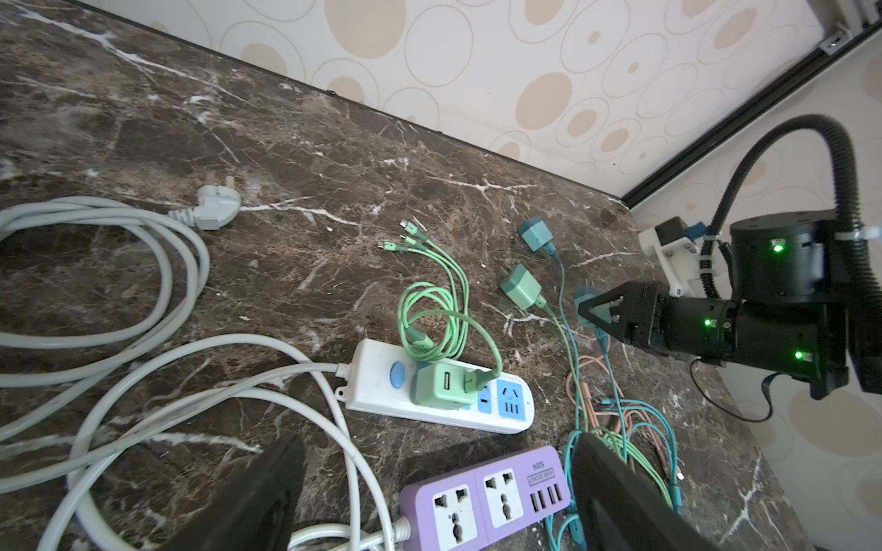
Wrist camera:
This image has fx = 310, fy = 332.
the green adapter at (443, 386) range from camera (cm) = 23.4
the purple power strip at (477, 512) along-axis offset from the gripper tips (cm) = 7.8
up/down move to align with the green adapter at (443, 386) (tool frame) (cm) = down 8.7
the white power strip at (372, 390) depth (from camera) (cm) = 25.0
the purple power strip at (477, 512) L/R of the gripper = right
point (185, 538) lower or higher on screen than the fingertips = lower
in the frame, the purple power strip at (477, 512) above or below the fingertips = below
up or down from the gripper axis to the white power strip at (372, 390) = down
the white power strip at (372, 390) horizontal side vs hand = left
